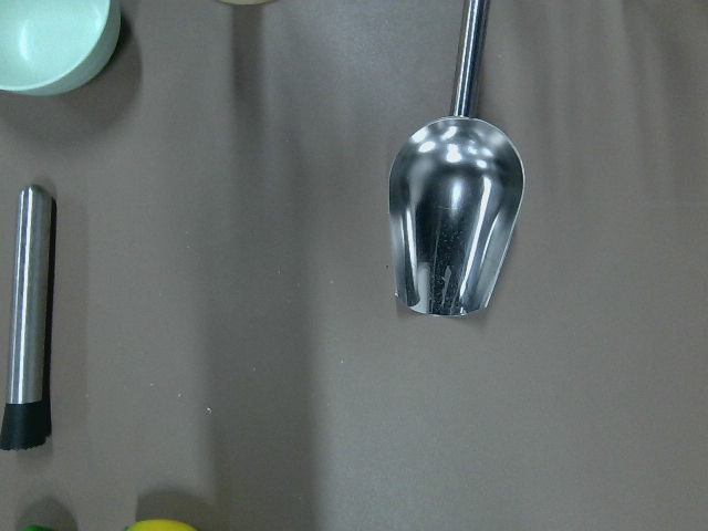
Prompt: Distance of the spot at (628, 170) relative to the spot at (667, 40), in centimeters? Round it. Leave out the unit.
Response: 11

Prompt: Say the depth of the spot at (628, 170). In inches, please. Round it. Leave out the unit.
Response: 16

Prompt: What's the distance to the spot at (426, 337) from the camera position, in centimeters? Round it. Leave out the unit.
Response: 40

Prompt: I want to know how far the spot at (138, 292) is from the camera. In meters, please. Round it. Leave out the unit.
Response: 0.42

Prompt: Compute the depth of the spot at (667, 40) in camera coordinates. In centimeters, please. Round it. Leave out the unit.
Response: 40

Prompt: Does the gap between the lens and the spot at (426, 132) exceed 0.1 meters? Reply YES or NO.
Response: YES.

